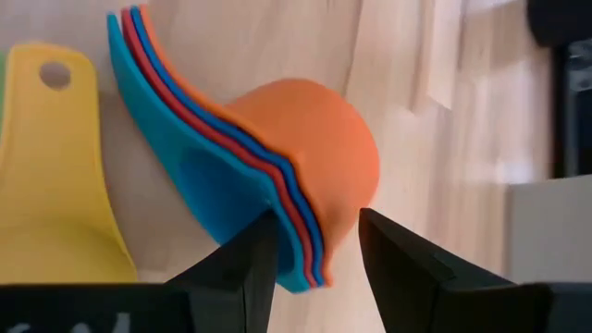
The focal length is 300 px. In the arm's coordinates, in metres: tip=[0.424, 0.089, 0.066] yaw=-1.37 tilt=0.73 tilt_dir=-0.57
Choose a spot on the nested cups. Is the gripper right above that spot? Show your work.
Nested cups: at (277, 185)
Going straight down, the gripper lands at: (321, 219)
Error right in the image ~ -0.019 m
Error up in the image ~ 0.012 m
Image right, in the arm's axes = (cos(yaw), sin(yaw)) = (cos(-1.37), sin(-1.37)) = (0.199, -0.980)
Image up, in the arm's axes = (-sin(yaw), cos(yaw)) = (0.980, 0.199)
Move = error right * image right + error up * image up = -0.019 * (0.199, -0.980) + 0.012 * (0.980, 0.199) = (0.008, 0.021) m
Goal = tip + move = (0.424, 0.089) + (0.008, 0.021) = (0.432, 0.110) m
Length of the move = sqrt(0.008**2 + 0.021**2) = 0.022 m
Lined up (within 0.02 m)? 0.022 >= 0.02, so no
